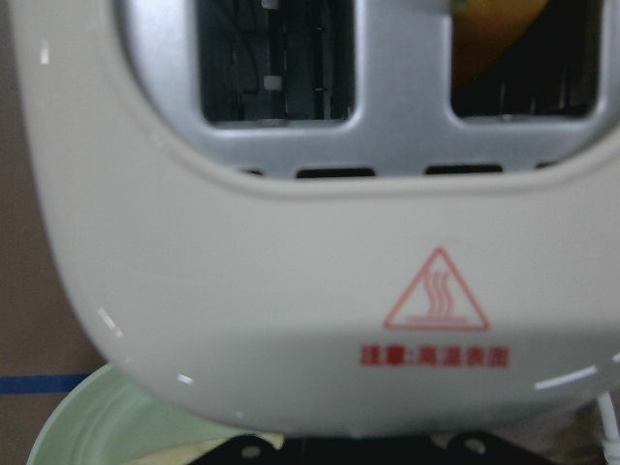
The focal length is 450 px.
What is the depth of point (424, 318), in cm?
7.5
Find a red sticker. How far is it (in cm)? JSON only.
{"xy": [436, 290], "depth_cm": 7.4}
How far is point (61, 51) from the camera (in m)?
0.069
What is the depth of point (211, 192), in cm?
7.2
